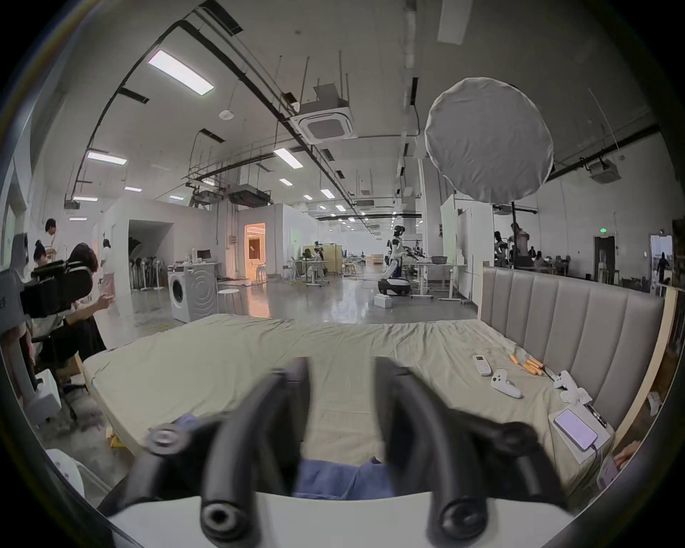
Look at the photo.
Q1. Give the depth of the white controller at 504,385 relative to the camera. Measure in centimeters. Say it as you would aloud.
A1. forty-four centimetres

Q2. So how much further back is the point at 198,218 than the point at 238,130, then? Measure in centimeters. Say it as you would aloud.
A2. one hundred fifty-nine centimetres

Q3. What's the depth of the point at 255,158 in this frame? Measure in centimeters. Say it as you would aloud.
A3. four hundred seventy-four centimetres

Q4. Give me the range from the camera to the point at 466,258. Measure in centimeters. Say it as you would aloud.
A4. three hundred forty-seven centimetres

Q5. Distance of the white controller at 504,385 relative to the point at 198,218? Measure in centimeters. Say it as you would aloud.
A5. nine hundred six centimetres

Q6. Find the distance between the point at 263,131 and the camera. Measure in centimeters. Say it as you would aloud.
A6. five hundred seventeen centimetres

Q7. Work out how far the point at 303,146 is from the camera's viewpoint. Measure in centimeters. Say it as you would aloud.
A7. four hundred twenty-two centimetres

Q8. I'd like the distance from the camera to the point at 460,266. Measure in centimeters. Say it as you would aloud.
A8. three hundred eighty-three centimetres

